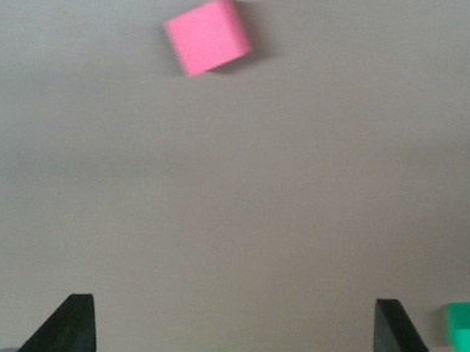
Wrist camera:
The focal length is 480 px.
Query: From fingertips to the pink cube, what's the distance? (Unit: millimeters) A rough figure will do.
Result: 353 millimetres
